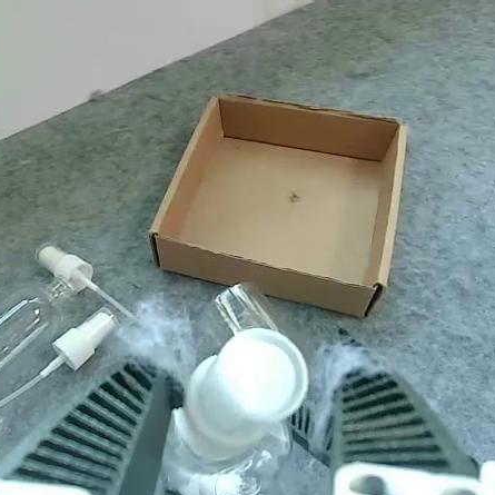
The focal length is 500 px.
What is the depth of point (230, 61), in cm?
50.9
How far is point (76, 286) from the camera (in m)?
0.356
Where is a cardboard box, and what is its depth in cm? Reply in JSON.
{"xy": [288, 213], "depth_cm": 38.9}
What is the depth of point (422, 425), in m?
0.092
